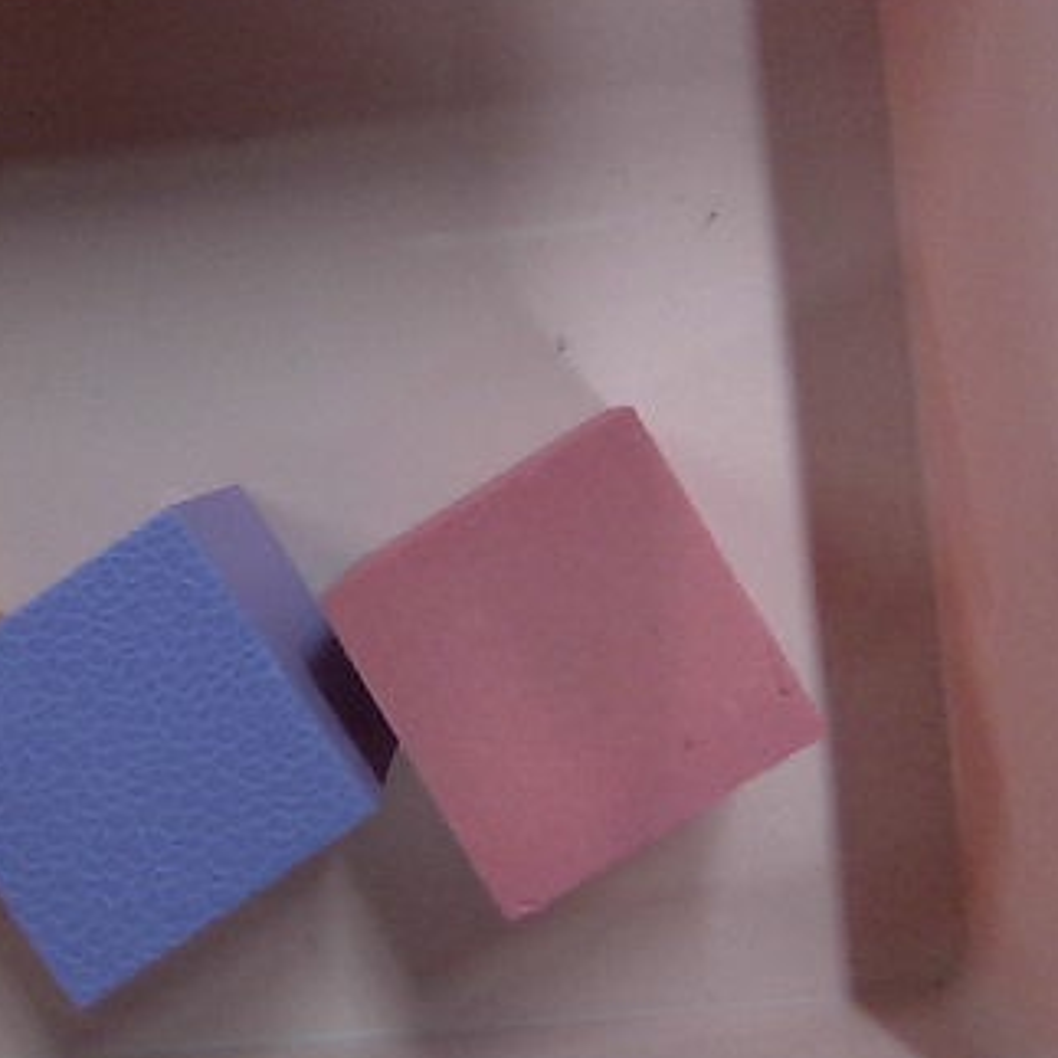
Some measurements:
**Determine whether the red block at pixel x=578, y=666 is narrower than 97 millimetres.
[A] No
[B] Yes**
B

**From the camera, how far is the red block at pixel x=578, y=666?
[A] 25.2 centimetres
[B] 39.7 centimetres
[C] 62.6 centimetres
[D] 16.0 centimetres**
A

